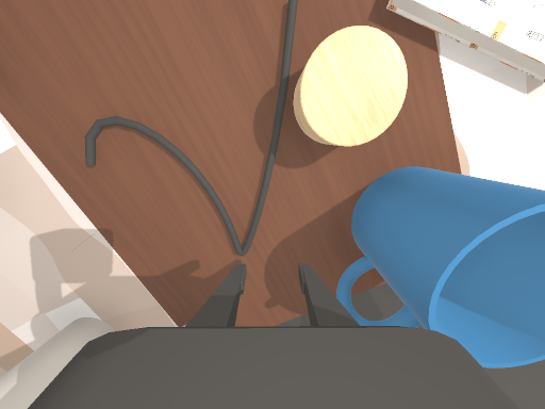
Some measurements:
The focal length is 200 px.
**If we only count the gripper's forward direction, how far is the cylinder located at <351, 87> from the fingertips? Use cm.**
2.1 cm

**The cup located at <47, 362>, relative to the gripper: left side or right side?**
left

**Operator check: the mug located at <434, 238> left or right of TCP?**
right

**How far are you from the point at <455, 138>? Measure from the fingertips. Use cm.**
16.2 cm

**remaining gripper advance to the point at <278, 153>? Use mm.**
54 mm

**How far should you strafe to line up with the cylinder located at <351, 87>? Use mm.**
right by 42 mm

